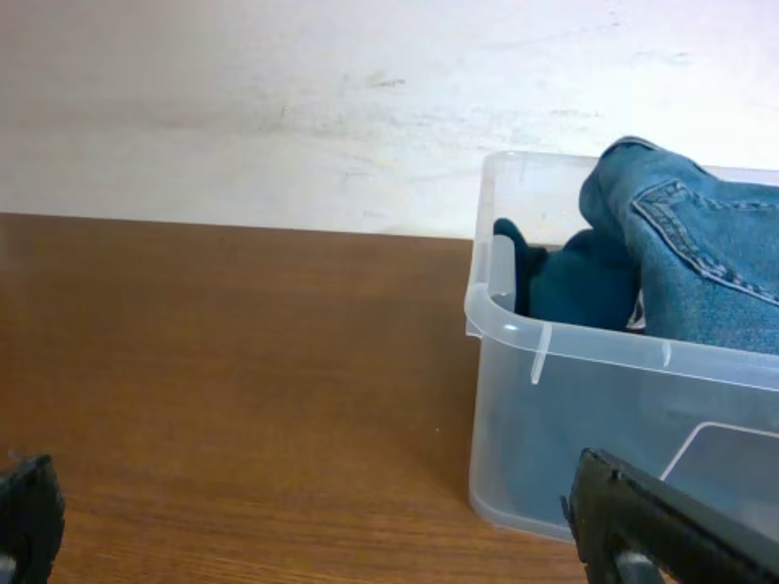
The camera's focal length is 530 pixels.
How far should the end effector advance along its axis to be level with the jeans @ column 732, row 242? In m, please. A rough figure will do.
0.19 metres

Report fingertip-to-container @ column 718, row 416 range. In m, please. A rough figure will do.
0.19 metres

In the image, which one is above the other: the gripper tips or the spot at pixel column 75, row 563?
the gripper tips

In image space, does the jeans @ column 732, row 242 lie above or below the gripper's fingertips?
above

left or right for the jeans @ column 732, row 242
right

